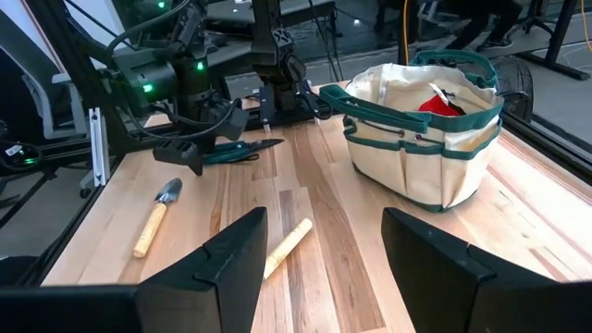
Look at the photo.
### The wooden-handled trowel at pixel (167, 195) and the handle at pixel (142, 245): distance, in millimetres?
104 mm.

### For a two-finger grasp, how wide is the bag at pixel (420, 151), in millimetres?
202 mm.

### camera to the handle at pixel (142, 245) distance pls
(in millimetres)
397 mm.

